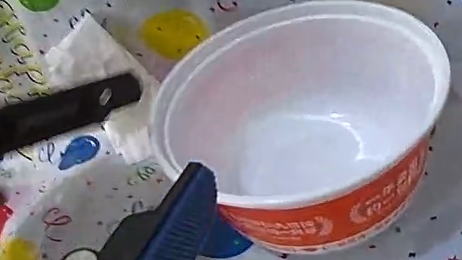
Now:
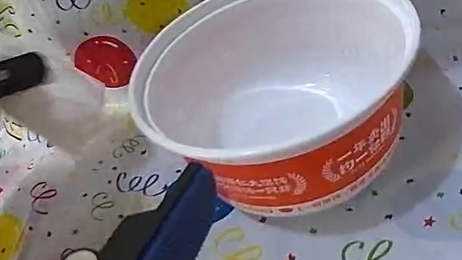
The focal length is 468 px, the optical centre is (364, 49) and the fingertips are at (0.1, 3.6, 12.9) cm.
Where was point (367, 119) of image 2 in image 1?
[397, 163]
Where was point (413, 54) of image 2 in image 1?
[444, 96]
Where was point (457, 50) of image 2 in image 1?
out of view
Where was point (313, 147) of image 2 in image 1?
[342, 193]
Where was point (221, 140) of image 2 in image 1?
[243, 177]
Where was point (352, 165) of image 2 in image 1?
[379, 207]
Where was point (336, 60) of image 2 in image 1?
[361, 96]
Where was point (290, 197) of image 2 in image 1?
[315, 238]
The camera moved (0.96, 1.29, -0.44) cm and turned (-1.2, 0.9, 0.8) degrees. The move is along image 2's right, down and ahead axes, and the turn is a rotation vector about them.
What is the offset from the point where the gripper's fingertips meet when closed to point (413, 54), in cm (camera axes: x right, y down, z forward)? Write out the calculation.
Match in image 1: (444, 96)
Lens distortion: small
Corrected for the turn = (444, 96) rotated by (1.2, -0.9, -0.8) degrees = (437, 85)
Shift in y = 85 - 54 = 31 px
Pixels from centre = 85 - 49 = 36 px
Depth = (focal length * move down - pixels from centre * move ahead) / shift = (468 * 1.29 - 36 * (-0.44)) / 31 = (603.72 - (-15.84)) / 31 = 619.56 / 31 = 20.0 cm
Right of the camera = (x - centre x) * depth / focal length = (413 - 364) * 20.0 / 468 = 2.1 cm
Down from the camera = (y - centre y) * depth / focal length = (54 - 49) * 20.0 / 468 = 0.2 cm
From the fingertips = (right, down, depth) - fingertips = (2.1, 0.2, 20.0) - (0.1, 3.6, 12.9) = (2.0, -3.4, 7.1) cm
Between the fingers? no
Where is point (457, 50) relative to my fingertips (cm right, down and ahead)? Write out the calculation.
Match in image 1: out of view, so can't triangulate
Depth: about 28.8 cm
Right of the camera = (x - centre x) * depth / focal length = (457 - 364) * 28.8 / 468 = 5.7 cm
Down from the camera = (y - centre y) * depth / focal length = (50 - 49) * 28.8 / 468 = 0.1 cm
From the fingertips = (right, down, depth) - fingertips = (5.7, 0.1, 28.8) - (0.1, 3.6, 12.9) = (5.6, -3.5, 15.9) cm
Between the fingers? no
